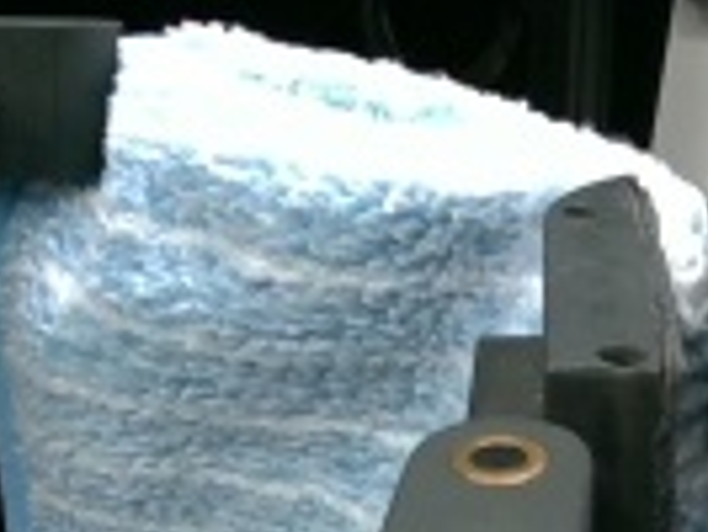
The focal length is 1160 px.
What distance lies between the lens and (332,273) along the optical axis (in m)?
0.148

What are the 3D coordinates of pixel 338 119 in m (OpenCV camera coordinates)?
(-0.002, -0.021, 0.165)

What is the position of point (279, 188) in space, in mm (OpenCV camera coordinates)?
(-9, -10, 155)

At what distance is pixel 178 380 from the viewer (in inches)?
6.74

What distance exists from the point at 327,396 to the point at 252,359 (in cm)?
1.3

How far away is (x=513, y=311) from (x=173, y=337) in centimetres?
5.8

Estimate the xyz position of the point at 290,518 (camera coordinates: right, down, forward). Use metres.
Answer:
(-0.008, 0.036, 0.169)

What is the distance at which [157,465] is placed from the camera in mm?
178

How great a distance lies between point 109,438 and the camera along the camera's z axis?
0.594 feet

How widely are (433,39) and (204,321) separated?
4.348 ft

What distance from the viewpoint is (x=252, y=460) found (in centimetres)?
16.9

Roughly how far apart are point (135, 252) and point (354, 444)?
44 millimetres

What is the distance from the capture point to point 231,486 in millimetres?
173

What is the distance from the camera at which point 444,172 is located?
135mm

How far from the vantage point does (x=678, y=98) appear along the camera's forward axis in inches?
64.97

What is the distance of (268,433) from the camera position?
6.56 inches

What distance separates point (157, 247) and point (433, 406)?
0.164ft
